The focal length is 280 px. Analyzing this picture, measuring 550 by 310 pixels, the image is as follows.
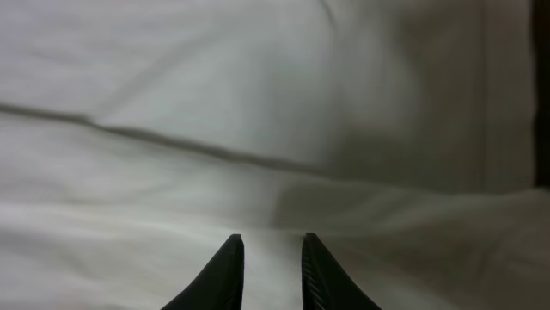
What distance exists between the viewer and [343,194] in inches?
5.17

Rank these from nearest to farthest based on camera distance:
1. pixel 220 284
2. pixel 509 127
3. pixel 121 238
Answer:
pixel 220 284, pixel 509 127, pixel 121 238

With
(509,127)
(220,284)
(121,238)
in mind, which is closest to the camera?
(220,284)

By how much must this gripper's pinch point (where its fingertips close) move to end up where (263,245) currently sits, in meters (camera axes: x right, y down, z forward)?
(-0.004, 0.009, 0.039)

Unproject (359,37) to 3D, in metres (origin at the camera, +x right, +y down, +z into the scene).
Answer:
(0.044, -0.058, 0.140)

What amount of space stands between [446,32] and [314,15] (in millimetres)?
65

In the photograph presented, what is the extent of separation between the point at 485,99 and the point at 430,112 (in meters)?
0.025

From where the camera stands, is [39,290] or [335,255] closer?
[335,255]

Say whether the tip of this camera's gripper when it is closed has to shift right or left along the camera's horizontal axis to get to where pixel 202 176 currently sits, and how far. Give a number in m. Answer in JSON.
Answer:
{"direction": "left", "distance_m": 0.036}

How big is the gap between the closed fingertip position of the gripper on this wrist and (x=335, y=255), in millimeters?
46

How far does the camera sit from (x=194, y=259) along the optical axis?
0.138 m

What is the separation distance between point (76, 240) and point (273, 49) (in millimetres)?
148

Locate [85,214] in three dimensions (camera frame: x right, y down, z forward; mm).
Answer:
(-102, 33, 151)

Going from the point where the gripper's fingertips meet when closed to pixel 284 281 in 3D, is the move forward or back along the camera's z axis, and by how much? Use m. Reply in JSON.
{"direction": "forward", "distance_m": 0.035}

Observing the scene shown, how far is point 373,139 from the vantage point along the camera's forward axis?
0.434ft

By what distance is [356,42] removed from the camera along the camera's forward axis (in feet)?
0.458

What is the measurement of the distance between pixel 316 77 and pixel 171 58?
8.1cm

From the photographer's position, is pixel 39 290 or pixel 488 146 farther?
pixel 39 290

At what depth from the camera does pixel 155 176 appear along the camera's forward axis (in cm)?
14.7

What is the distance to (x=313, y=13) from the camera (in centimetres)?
14.5

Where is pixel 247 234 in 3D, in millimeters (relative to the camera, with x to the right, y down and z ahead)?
(-12, 39, 136)

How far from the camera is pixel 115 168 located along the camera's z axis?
5.97 inches

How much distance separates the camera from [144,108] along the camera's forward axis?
0.154 metres

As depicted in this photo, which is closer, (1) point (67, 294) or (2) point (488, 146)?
(2) point (488, 146)

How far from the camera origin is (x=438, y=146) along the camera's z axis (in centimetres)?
12.7

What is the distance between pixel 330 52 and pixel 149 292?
0.152 metres

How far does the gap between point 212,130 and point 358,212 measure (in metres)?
0.083
